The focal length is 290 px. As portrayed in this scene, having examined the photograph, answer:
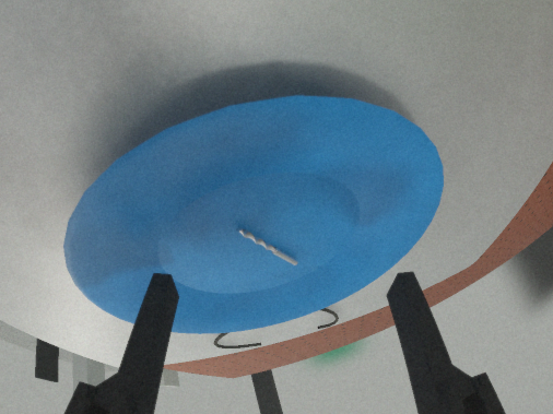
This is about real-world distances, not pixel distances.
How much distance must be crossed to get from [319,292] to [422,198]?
0.342 feet

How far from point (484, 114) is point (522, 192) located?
19.7 cm

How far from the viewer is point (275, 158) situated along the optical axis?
9.7 centimetres

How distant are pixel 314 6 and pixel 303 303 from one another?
18.9cm

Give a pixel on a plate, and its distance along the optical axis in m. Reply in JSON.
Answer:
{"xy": [267, 185], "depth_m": 0.113}

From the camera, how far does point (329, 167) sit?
0.111 m

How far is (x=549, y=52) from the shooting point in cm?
9.6

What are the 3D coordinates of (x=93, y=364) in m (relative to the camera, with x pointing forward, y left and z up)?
(1.506, 1.242, -1.118)

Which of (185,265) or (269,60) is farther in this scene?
(185,265)

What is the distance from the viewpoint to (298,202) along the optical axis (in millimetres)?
127

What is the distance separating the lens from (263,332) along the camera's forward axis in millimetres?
300

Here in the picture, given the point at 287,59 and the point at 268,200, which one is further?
the point at 268,200

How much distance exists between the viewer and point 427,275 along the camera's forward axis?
324 mm

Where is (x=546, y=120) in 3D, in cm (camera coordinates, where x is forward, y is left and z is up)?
(14.6, -21.1, 6.2)

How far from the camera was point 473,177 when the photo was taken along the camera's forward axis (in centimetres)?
16.8

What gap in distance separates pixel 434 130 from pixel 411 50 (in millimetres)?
49

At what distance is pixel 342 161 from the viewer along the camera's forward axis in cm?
10.6

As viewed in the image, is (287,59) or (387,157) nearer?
(287,59)
